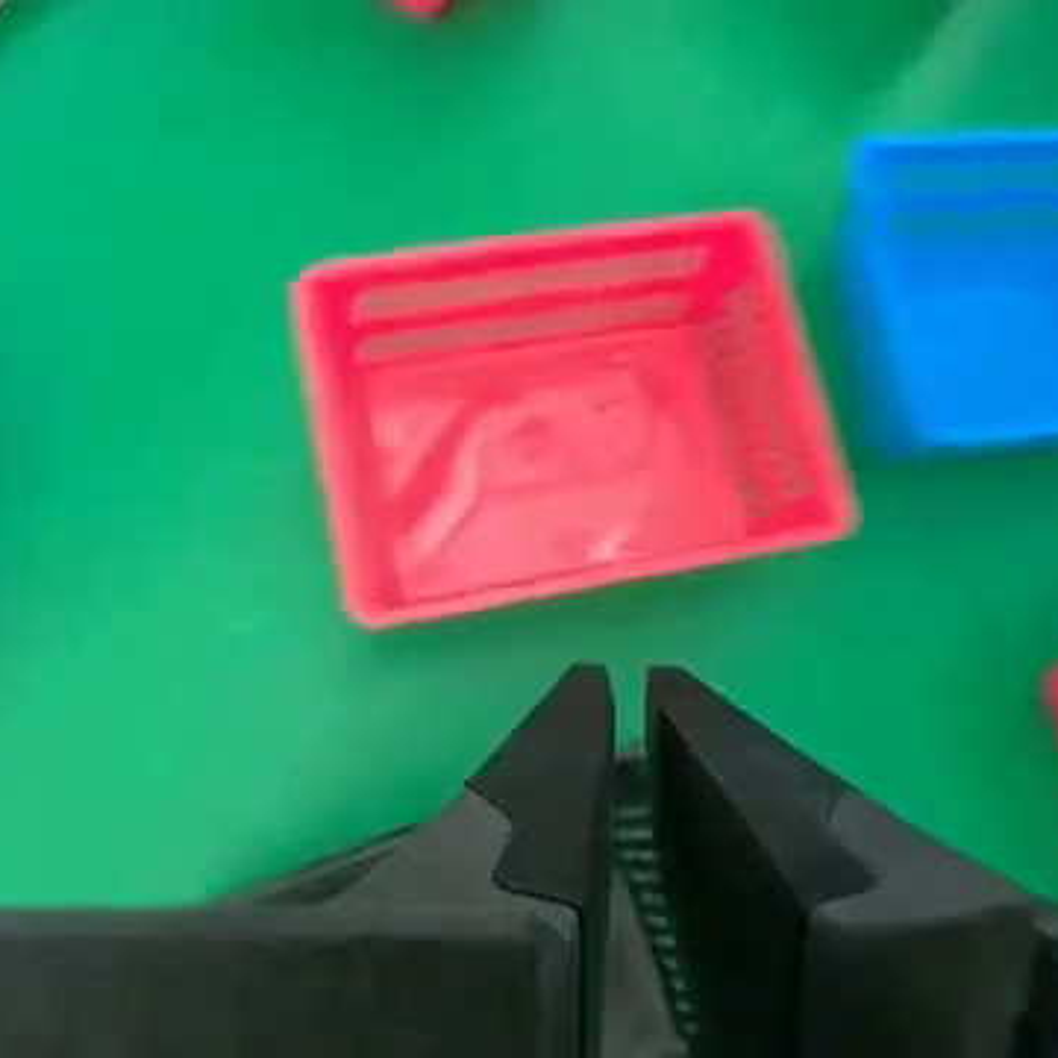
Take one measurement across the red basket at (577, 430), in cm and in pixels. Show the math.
Physical size ≈ 15.5 cm
Edges: (317, 451), (812, 364)
Size in pixels = √((812 − 317)² + (451 − 364)²) = 503 px
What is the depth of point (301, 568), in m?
0.323
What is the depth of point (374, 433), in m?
0.333
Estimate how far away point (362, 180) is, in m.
0.361
